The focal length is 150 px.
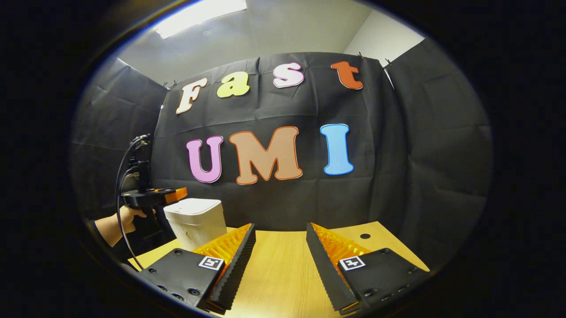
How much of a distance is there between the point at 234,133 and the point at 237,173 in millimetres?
256

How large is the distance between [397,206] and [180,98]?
1.785 m

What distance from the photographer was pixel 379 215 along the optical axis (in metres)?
0.684

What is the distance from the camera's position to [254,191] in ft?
2.555

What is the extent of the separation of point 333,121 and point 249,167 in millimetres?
519

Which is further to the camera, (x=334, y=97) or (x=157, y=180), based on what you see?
(x=157, y=180)

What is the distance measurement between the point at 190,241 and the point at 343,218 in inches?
29.84

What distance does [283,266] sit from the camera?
44.1cm

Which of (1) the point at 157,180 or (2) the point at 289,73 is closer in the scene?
(2) the point at 289,73

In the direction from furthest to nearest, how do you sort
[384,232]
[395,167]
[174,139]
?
[174,139]
[395,167]
[384,232]

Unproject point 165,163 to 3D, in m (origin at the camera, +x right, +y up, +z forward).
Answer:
(-0.849, 0.081, 0.832)

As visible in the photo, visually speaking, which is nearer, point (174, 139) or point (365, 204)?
point (365, 204)

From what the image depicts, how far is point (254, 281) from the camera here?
35.5cm

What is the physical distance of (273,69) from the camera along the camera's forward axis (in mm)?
709

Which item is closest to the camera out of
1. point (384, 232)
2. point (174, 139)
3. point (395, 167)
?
point (384, 232)

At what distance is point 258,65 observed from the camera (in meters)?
0.735

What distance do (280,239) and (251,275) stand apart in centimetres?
30.6

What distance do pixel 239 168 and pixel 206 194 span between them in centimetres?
30.1

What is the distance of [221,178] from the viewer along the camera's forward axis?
79.8 cm

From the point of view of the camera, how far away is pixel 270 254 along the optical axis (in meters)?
0.538

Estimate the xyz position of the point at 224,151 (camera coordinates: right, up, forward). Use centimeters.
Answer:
(-31.1, 13.7, 77.7)

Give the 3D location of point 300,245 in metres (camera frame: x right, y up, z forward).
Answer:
(0.101, -0.385, 0.599)

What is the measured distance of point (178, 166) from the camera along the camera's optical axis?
810 millimetres
